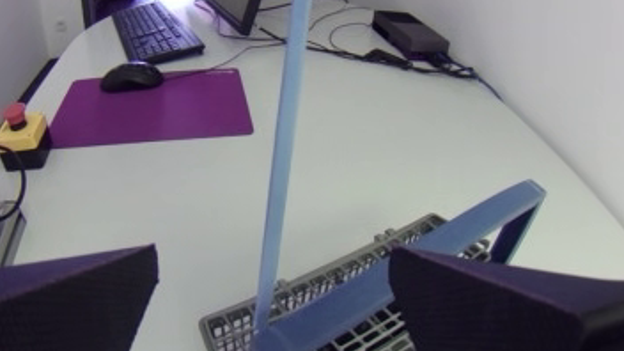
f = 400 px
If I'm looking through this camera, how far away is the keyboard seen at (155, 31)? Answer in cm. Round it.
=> 91 centimeters.
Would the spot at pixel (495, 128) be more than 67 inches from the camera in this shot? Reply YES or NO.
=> NO.
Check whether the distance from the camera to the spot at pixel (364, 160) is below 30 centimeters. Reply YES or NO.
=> NO.
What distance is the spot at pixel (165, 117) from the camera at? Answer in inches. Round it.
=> 25 inches.
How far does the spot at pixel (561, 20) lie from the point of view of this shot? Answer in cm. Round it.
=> 62 centimeters.
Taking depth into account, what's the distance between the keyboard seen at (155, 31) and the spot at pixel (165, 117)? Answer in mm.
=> 407 millimeters.
